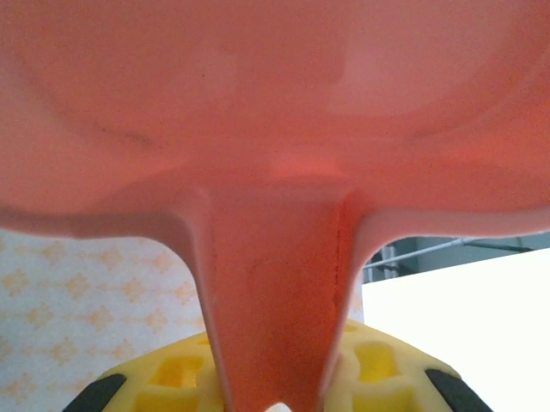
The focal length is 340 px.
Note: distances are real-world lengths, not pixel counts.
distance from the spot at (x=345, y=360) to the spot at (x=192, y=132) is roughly 57 millimetres
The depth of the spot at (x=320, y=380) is 65 millimetres.
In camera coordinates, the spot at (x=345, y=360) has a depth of 65 millimetres.
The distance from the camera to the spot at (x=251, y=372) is 66 millimetres.
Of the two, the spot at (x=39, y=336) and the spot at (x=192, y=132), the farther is the spot at (x=39, y=336).
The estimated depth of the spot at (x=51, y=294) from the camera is 749 millimetres.
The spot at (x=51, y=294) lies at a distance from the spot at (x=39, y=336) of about 86 millimetres.
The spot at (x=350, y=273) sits 55 millimetres from the camera.
